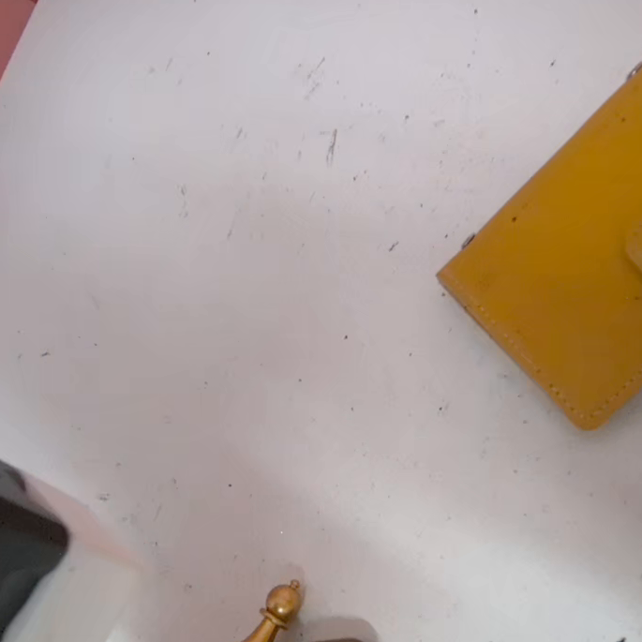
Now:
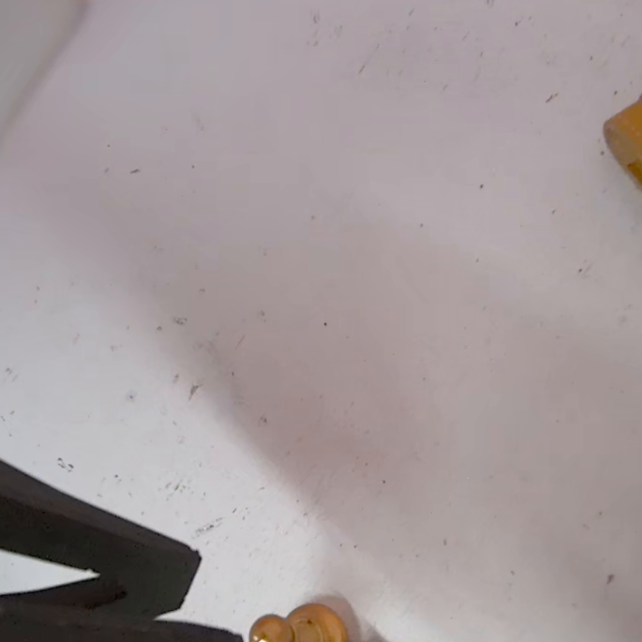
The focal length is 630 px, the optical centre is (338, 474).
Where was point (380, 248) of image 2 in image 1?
[268, 407]
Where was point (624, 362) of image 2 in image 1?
[490, 493]
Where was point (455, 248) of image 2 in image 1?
[331, 400]
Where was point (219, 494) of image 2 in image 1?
out of view
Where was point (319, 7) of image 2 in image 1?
[184, 179]
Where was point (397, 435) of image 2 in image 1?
[306, 588]
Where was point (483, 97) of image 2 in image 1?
[336, 252]
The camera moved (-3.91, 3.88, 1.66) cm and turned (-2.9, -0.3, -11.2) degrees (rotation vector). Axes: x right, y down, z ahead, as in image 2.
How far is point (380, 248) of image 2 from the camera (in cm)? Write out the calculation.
Same point in image 1: (268, 407)
Lens distortion: small, but non-square pixels can throw off triangulation
Depth: about 25.3 cm
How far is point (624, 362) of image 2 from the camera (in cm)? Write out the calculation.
Same point in image 1: (490, 493)
Lens distortion: small, but non-square pixels can throw off triangulation
Depth: about 20.1 cm
